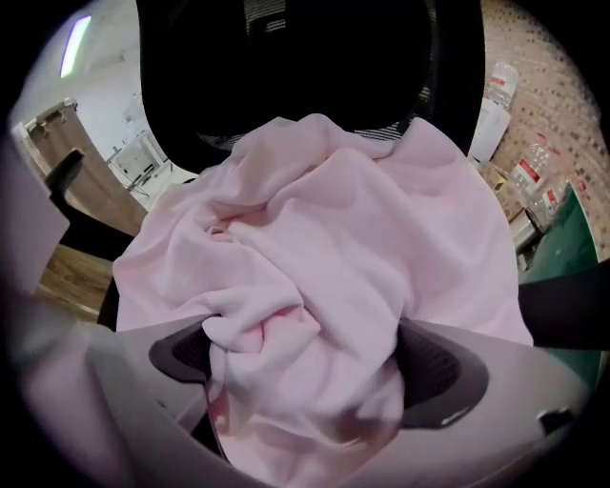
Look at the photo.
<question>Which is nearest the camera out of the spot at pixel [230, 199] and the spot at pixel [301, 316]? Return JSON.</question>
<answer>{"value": "spot at pixel [301, 316]"}</answer>
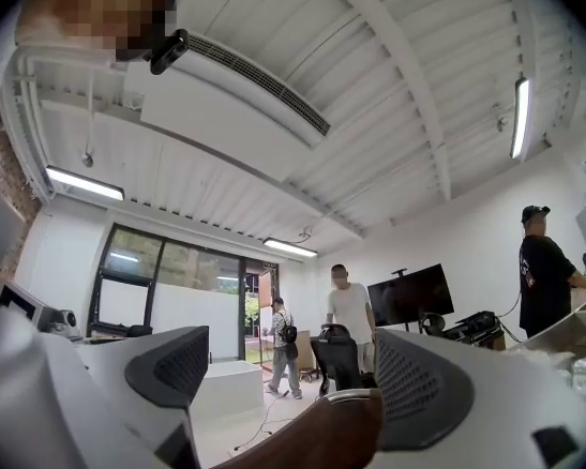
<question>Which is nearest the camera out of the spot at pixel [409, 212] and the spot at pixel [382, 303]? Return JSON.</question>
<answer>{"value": "spot at pixel [382, 303]"}</answer>
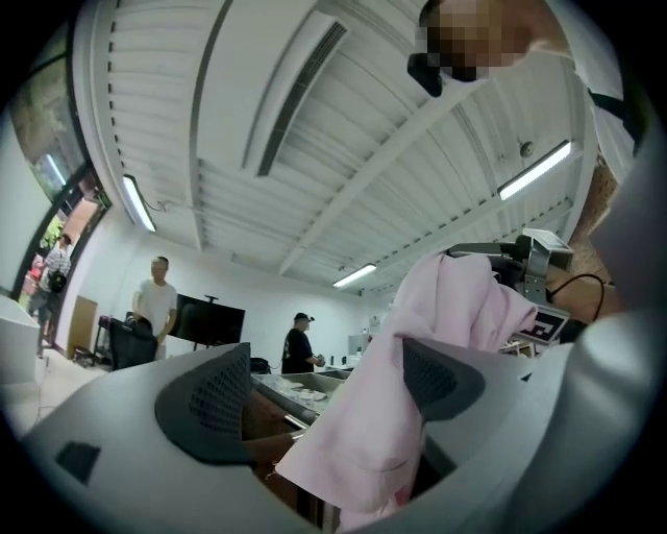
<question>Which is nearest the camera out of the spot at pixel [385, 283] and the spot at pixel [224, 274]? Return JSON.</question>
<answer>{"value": "spot at pixel [224, 274]"}</answer>
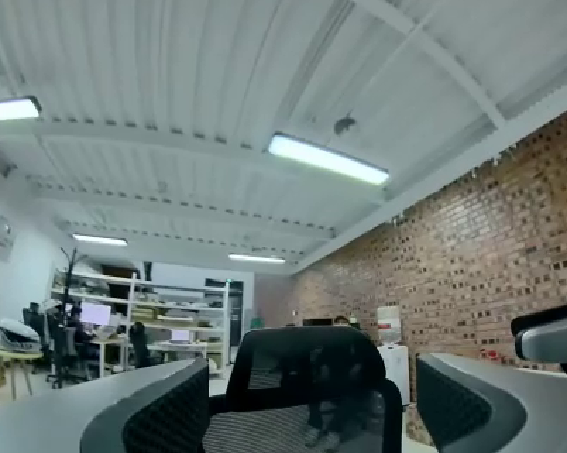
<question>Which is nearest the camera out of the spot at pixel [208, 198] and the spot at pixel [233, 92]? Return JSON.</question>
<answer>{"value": "spot at pixel [233, 92]"}</answer>
